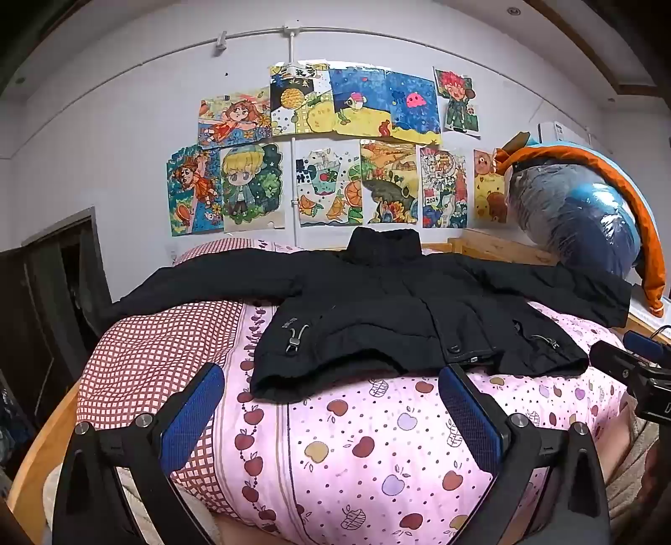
At what distance from the camera does the point at (533, 410) appear in cm? Return JSON. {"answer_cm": 19.0}
How far is the point at (339, 463) from me, looking through this camera in cm? Return JSON. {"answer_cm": 17.4}
Say the depth of the point at (521, 162). Give it in cm. Return JSON. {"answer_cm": 58.7}
